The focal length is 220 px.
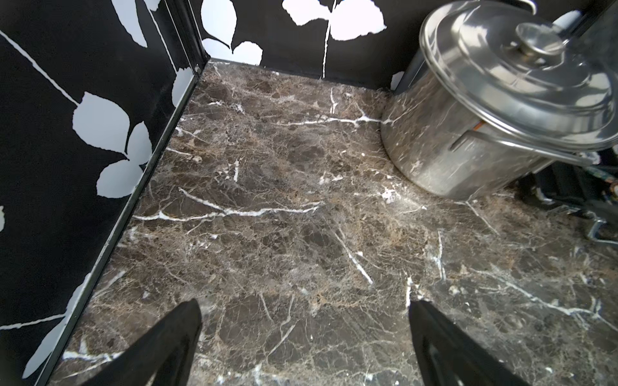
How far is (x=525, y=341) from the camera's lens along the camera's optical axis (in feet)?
0.96

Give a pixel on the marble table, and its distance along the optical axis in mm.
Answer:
(284,200), 352 mm

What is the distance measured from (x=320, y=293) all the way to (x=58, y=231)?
34.2 cm

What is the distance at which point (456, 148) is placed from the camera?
29.8cm

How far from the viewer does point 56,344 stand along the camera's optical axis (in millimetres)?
255

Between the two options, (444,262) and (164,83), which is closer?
(444,262)

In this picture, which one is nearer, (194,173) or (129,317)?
(129,317)

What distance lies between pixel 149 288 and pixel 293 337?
19.5 centimetres

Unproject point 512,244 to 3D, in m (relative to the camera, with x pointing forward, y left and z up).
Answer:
(0.348, -0.337, -0.087)

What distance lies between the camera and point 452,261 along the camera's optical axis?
33.2 cm

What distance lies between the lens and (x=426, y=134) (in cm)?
31.8

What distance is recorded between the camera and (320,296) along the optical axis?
296 mm

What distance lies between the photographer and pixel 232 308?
28.0 cm

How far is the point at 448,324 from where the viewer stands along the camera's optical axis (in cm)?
7.8

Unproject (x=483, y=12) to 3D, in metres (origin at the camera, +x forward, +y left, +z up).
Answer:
(0.291, -0.243, 0.220)

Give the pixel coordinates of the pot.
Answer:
(434, 150)

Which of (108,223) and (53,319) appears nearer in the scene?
(53,319)

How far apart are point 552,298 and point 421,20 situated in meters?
0.47

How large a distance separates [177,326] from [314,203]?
286mm
